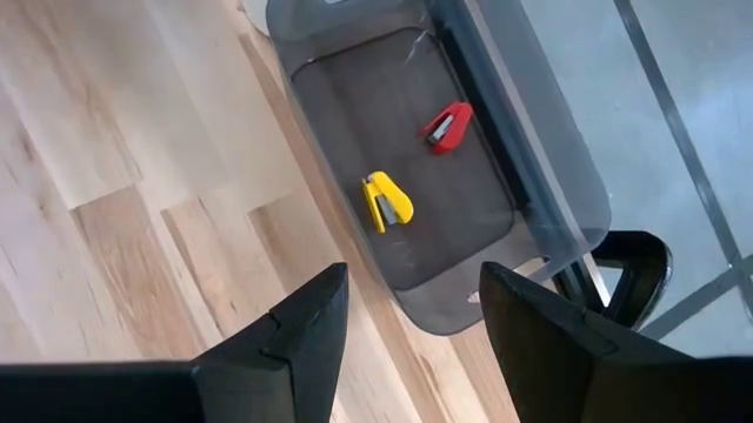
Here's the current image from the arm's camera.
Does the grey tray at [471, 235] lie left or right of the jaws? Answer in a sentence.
To line up with the grey tray at [471, 235], the gripper must shift right.

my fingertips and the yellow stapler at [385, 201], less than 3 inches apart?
No.

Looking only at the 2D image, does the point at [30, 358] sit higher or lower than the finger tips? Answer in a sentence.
In the 2D image, the point at [30, 358] appears lower than the finger tips.

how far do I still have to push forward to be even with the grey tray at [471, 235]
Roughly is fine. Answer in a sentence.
Depth-wise, along the approach, the grey tray at [471, 235] lies in front of the fingers by 6 inches.

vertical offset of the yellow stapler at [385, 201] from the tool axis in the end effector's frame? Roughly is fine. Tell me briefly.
Move 1 inch down.

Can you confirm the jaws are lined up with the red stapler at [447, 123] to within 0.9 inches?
No.

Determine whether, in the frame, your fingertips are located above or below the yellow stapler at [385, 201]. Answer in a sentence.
In the frame, the fingertips are below the yellow stapler at [385, 201].

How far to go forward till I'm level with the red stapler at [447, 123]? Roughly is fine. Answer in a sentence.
Projected onto the approach axis, the distance from the fingertips to the red stapler at [447, 123] comes to 7 inches.

